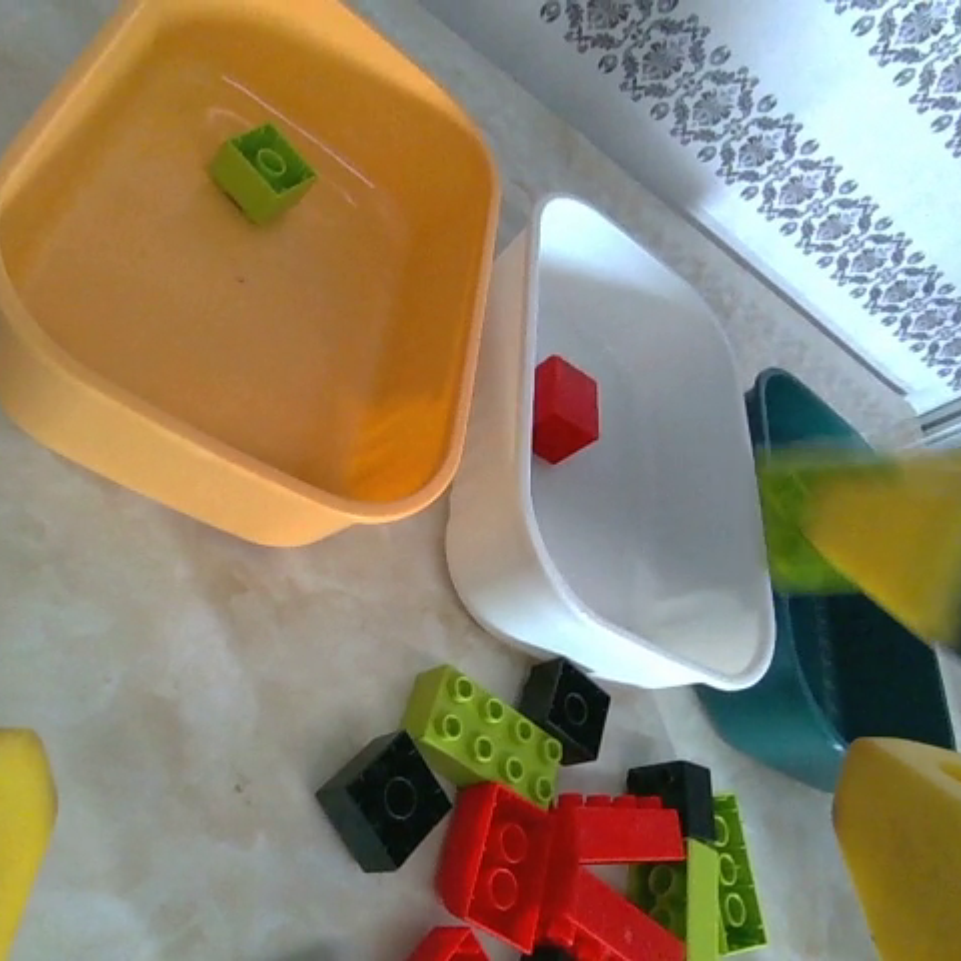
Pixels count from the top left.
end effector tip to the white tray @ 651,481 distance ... 38 centimeters
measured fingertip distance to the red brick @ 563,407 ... 31 centimeters
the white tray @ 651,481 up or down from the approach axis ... down
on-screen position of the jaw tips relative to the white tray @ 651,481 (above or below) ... below
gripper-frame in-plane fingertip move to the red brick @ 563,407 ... right 6 centimeters; down 6 centimeters
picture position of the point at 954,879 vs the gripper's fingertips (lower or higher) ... lower
